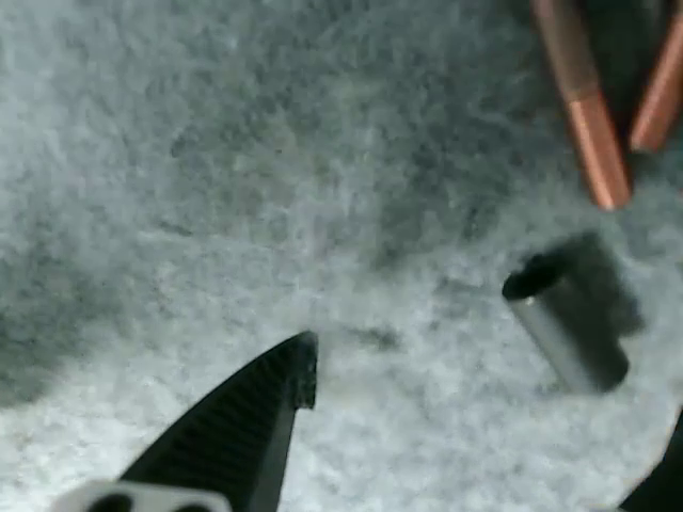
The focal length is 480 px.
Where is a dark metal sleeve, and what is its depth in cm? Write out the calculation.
Pixel: (570, 330)
Opposite edges: (525, 267), (612, 388)
Size in the image = √((612 - 525)² + (388 - 267)²) = 149 px
True size ≈ 4.0 cm
Depth = focal length · true size / size in the image = 480 · 4.0 / 149 = 12.9 cm
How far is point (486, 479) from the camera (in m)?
0.173
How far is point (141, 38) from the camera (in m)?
0.120
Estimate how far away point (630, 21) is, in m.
0.104
